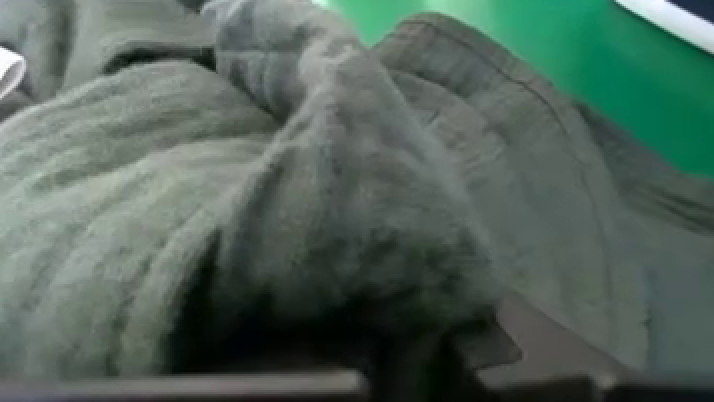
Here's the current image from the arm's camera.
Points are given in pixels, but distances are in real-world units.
I'd like to know the distance between the spot at x=489, y=69 and the spot at x=337, y=239.
21.6 centimetres.
I'd like to know the distance between the spot at x=547, y=331 and the spot at x=641, y=235.
16.9 centimetres.
I'd like to know the distance between the spot at x=549, y=9 and the spot at x=405, y=305.
30.7 centimetres.
